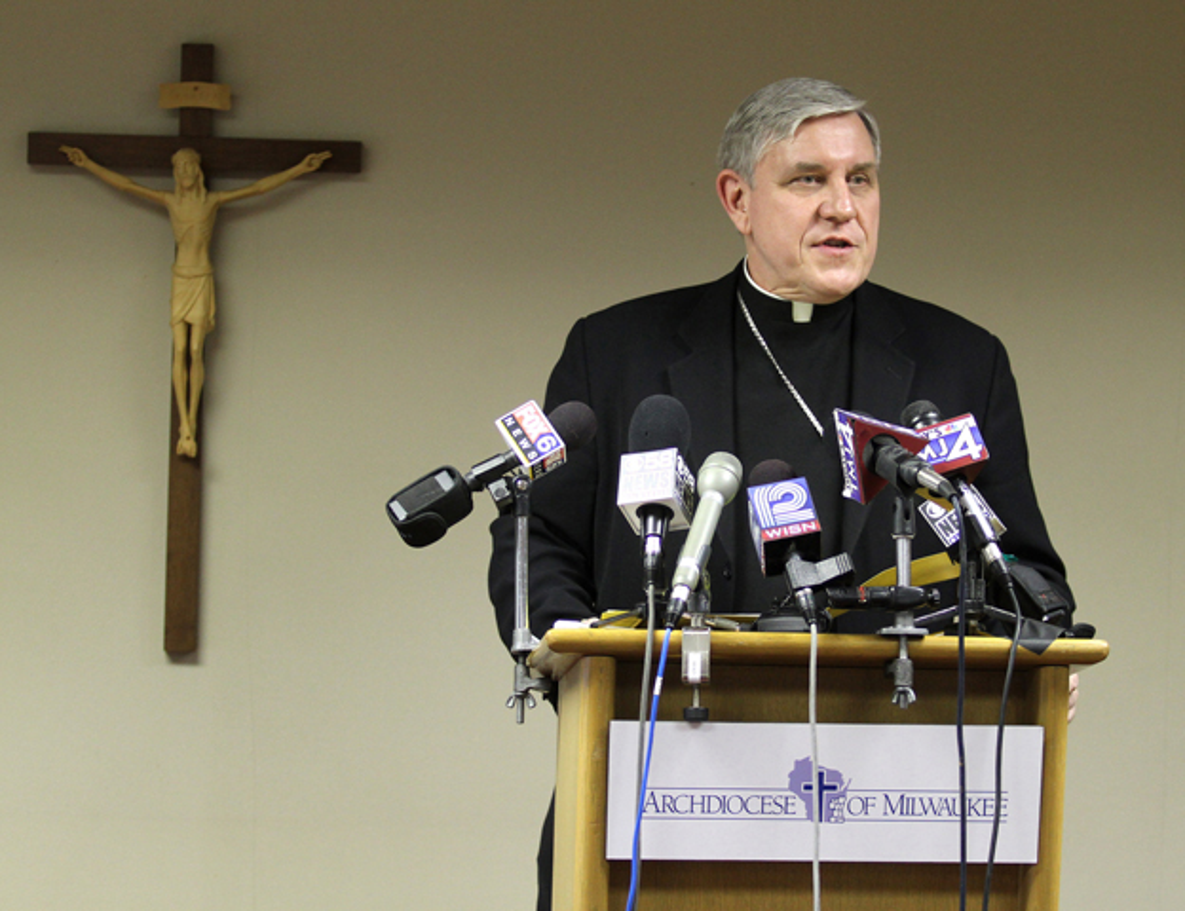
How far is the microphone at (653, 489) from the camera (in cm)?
443.1
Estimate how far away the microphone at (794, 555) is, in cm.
447.2
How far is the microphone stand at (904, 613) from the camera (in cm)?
443.7
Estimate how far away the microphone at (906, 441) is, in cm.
449.8
